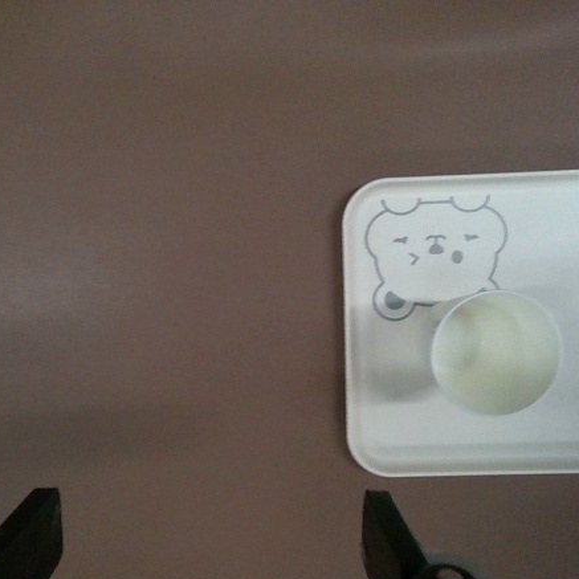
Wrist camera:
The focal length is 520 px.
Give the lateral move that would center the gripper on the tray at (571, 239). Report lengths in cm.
right 25.0cm
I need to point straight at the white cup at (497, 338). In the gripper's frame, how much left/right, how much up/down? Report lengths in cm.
right 19.9cm and up 3.2cm
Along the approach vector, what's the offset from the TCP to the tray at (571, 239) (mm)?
about 219mm
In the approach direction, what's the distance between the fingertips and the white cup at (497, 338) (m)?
about 0.222m
